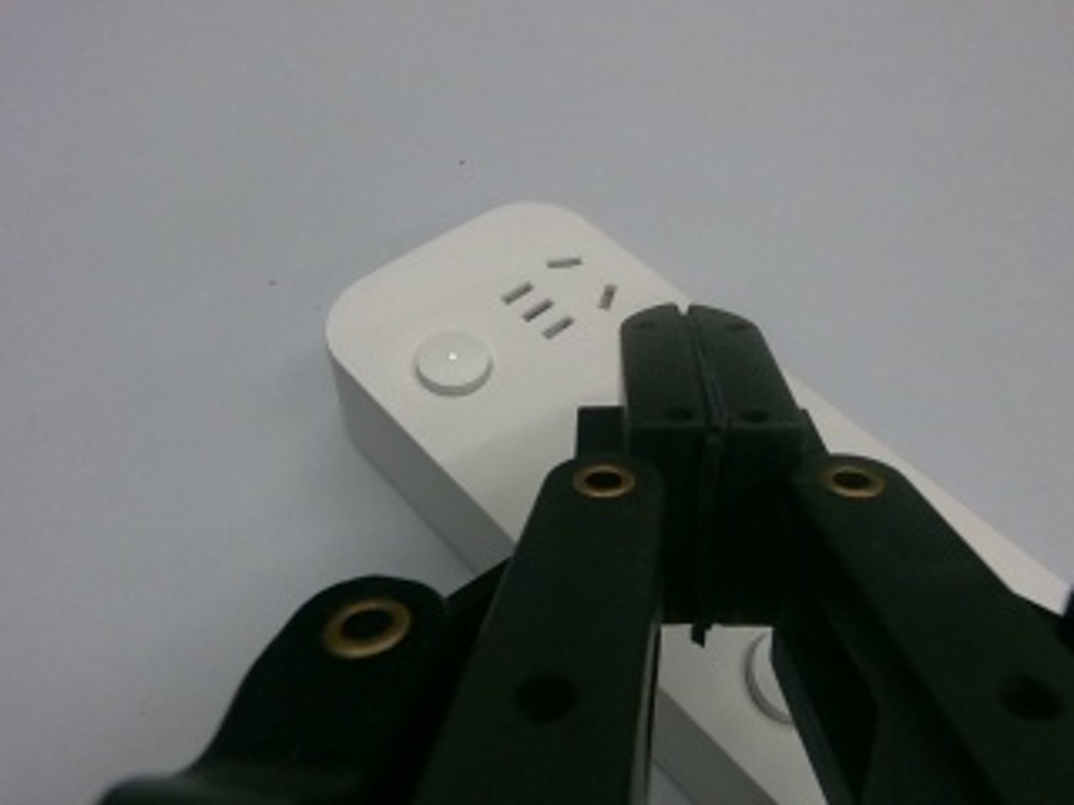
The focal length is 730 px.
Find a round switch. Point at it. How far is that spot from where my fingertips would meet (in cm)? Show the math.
Where the fingertips would meet: at (663, 371), depth: about 10.8 cm
Round switch: at (454, 363), depth: about 14.1 cm
Forward = object depth - fingertip depth = 14.1 - 10.8 = 3.3 cm
Right of the fingertips: about -3.9 cm
Down from the fingertips: about -0.3 cm
Straight-line distance = sqrt(forward^2 + right^2 + down^2) = sqrt(3.3^2 + (-3.9)^2 + (-0.3)^2) = 5.1 cm
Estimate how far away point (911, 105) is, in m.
0.287
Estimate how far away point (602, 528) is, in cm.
6.9
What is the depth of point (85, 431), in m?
0.159
